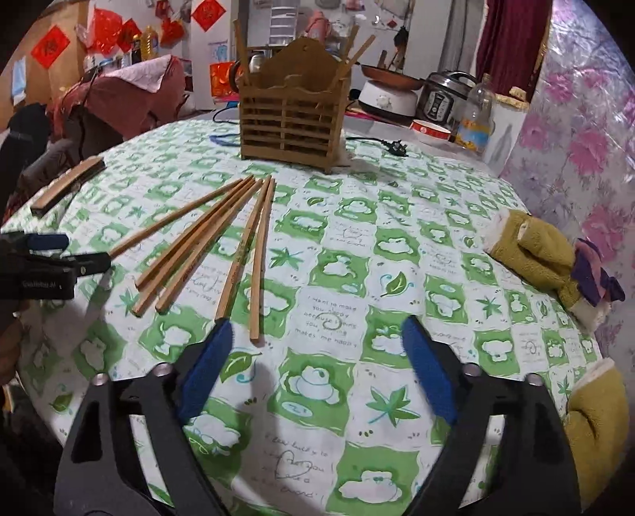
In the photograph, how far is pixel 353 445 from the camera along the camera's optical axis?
9.6cm

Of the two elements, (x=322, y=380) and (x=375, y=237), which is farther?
(x=375, y=237)

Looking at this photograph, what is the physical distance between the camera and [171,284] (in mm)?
157

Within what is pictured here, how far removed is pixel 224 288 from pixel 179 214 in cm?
11.7

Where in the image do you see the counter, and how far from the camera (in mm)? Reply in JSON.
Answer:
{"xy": [397, 222], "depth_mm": 249}

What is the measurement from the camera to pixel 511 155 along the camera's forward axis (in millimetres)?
513

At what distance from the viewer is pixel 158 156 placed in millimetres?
345

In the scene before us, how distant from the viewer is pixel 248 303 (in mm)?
159

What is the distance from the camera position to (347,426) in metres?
0.105

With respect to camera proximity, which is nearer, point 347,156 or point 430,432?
point 430,432

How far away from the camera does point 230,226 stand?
0.220 metres

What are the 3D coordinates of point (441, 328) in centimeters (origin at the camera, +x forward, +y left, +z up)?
(15.8, -9.1, -5.5)

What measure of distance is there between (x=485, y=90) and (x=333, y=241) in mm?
763

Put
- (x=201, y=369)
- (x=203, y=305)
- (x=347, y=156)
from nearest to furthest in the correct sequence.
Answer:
(x=201, y=369) → (x=203, y=305) → (x=347, y=156)

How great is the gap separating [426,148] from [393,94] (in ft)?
1.069

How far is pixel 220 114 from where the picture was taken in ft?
1.988

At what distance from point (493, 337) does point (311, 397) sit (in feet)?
0.491

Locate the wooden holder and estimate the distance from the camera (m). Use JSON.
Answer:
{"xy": [292, 118], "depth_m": 0.293}

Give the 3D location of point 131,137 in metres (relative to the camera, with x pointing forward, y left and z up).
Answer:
(1.258, 1.382, 0.860)
